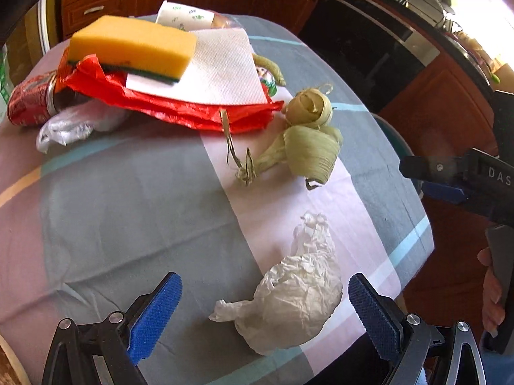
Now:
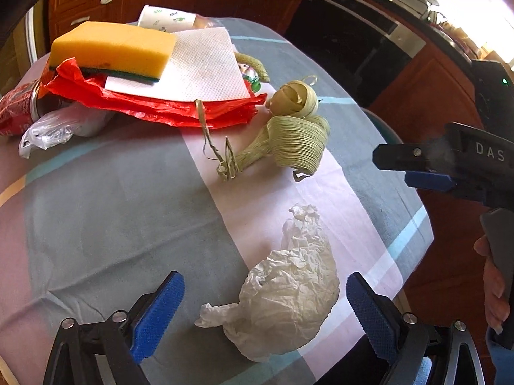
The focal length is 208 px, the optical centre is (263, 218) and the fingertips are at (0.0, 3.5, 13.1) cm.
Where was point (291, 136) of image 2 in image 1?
[307, 147]
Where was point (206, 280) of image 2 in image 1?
[221, 278]
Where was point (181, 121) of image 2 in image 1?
[200, 123]
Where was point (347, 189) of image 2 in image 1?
[354, 198]
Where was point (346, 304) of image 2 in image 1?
[348, 305]
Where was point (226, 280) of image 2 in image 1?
[239, 279]
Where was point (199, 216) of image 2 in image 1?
[216, 218]
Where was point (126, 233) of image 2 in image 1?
[144, 230]
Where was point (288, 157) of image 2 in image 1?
[303, 168]
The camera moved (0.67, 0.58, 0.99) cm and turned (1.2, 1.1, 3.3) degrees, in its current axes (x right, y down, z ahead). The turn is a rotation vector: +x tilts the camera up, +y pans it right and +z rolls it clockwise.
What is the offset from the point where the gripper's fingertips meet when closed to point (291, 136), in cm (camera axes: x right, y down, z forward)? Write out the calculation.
Match in image 1: (307, 147)
Lens distortion: small
With the camera's turn undone = (307, 147) rotated by (-1.2, -1.1, -3.3) degrees = (299, 150)
Shift in y = 150 - 136 = 14 px
Pixels from centre = 150 - 218 = -68 px
Depth = (focal length · move down - pixels from centre · move ahead) / shift = (208 · 0.58 - (-68) · 0.99) / 14 = (120.64 - (-67.32)) / 14 = 187.96 / 14 = 13.4 cm
Right of the camera ≈ 1.9 cm
Down from the camera ≈ -5.7 cm
From the fingertips = (right, down, depth) - fingertips = (1.9, -5.7, 13.4) - (0.0, 3.5, 13.1) = (1.9, -9.2, 0.3) cm
Is that point where the fingertips would close? no
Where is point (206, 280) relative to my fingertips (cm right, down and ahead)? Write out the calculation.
Match in image 1: (221, 278)
Lens distortion: too large to triangulate
Estimated depth ≈ 12.0 cm
Right of the camera ≈ -3.5 cm
Down from the camera ≈ 3.8 cm
From the fingertips = (right, down, depth) - fingertips = (-3.5, 3.8, 12.0) - (0.0, 3.5, 13.1) = (-3.5, 0.3, -1.1) cm
Is that point where the fingertips would close? maybe
